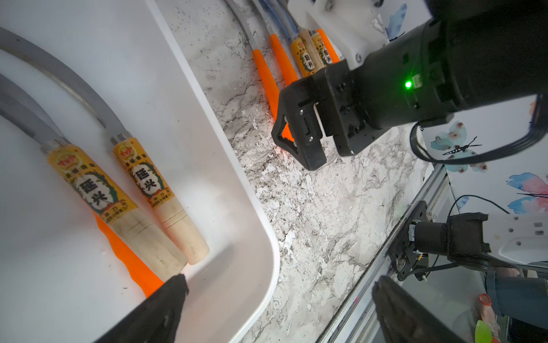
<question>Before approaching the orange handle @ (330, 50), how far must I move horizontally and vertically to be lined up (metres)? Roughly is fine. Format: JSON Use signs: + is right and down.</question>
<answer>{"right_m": 0.10, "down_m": -0.12}</answer>
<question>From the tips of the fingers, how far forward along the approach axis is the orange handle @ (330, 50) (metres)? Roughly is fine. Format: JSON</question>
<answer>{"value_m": 0.35}</answer>
